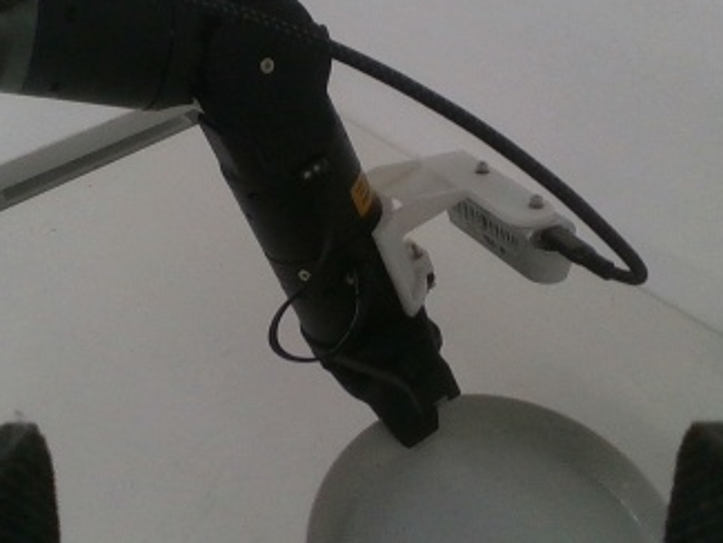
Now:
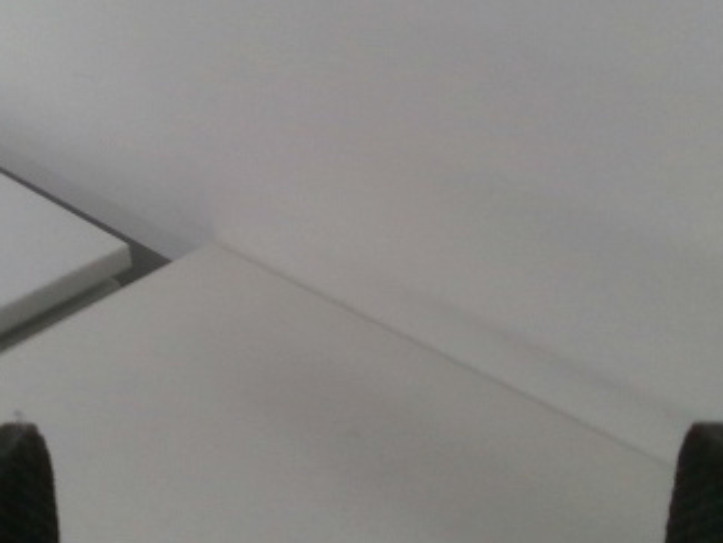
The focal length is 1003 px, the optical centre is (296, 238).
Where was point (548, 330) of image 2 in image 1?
[631, 203]
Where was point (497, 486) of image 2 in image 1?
[559, 353]
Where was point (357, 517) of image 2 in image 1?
hidden
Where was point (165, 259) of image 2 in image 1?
hidden
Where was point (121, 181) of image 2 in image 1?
hidden
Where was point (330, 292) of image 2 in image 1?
[405, 149]
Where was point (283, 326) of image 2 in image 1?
hidden
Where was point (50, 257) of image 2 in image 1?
hidden
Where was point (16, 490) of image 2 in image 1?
on the gripper
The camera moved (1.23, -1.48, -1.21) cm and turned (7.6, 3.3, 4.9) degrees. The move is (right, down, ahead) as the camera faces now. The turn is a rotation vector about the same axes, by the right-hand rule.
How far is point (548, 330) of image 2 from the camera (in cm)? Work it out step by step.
In image 1: (631, 203)
Lens distortion: small
Corrected for the turn = (631, 203) rotated by (-7.6, -3.3, -4.9) degrees = (570, 310)
Disparity in x = 570 - 548 = 22 px
Pixels from centre = 570 - 296 = 274 px
Depth = (focal length × move right - pixels from centre × move ahead) / disparity = (1003 × 1.23 - 274 × (-1.21)) / 22 = (1233.69 - (-331.54)) / 22 = 1565.23 / 22 = 71.1 cm
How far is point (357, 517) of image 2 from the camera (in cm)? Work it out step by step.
In image 1: hidden, so can't triangulate
Depth ≈ 66.1 cm
